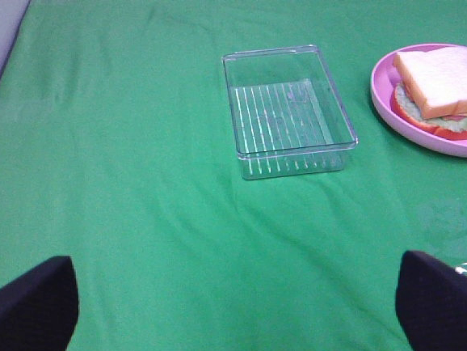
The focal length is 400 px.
**Question:** Is the sandwich less than 24 centimeters away from the gripper tips or not?
**Answer:** no

